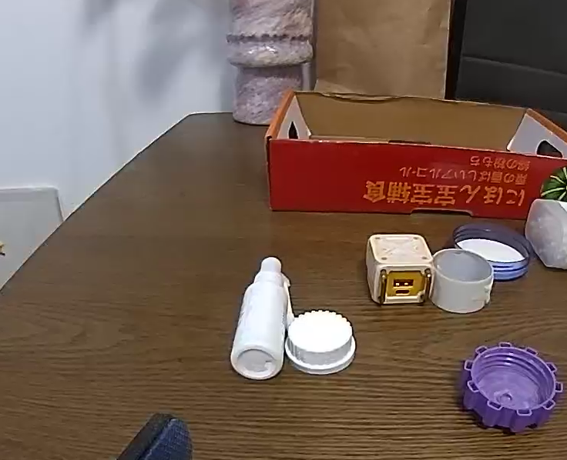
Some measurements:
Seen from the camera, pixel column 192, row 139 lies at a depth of 26.1 inches.
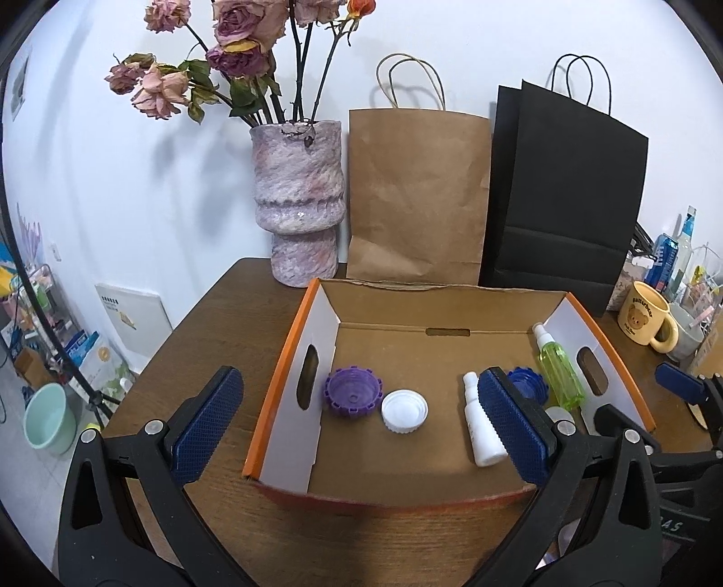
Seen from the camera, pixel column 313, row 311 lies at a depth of 10.7 inches.
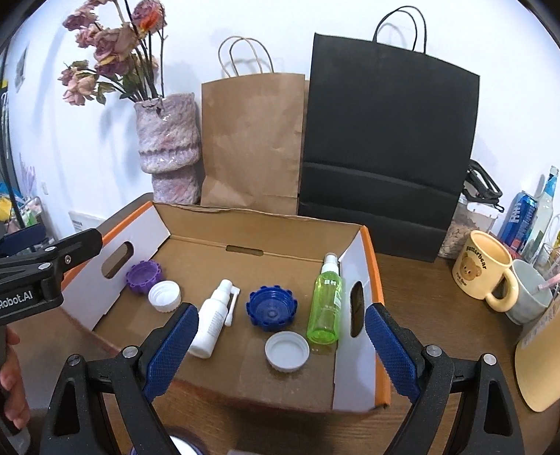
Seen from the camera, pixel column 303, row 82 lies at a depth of 12.2 inches.
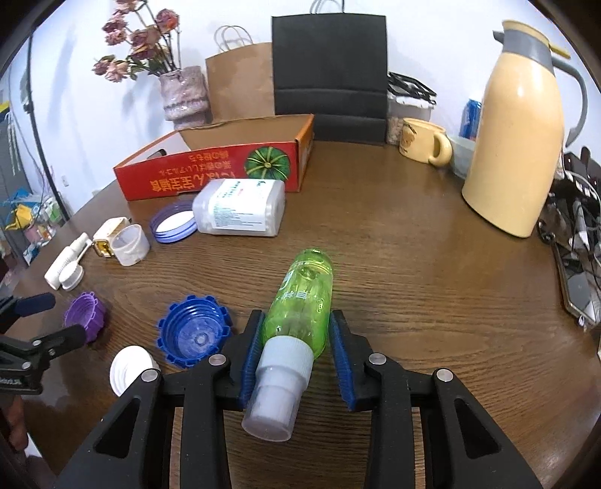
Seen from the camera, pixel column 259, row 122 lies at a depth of 16.7 inches.
